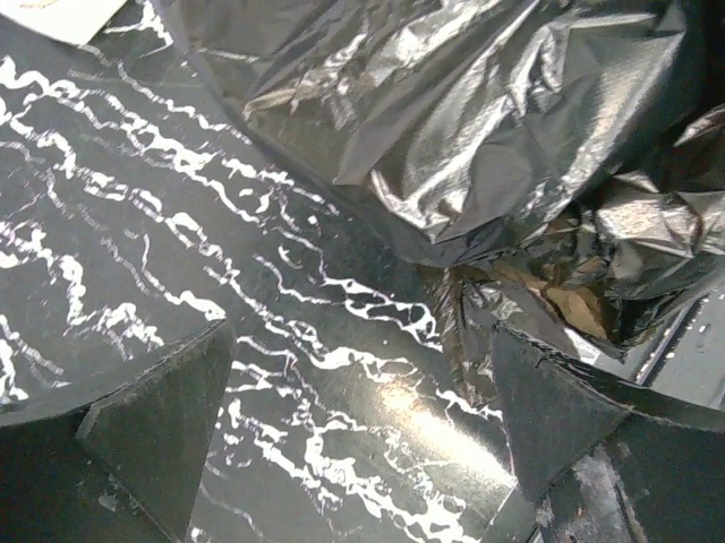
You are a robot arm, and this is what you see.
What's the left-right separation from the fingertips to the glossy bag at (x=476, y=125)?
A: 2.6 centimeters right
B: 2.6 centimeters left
A
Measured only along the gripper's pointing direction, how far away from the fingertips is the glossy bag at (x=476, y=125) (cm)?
0.6 centimeters
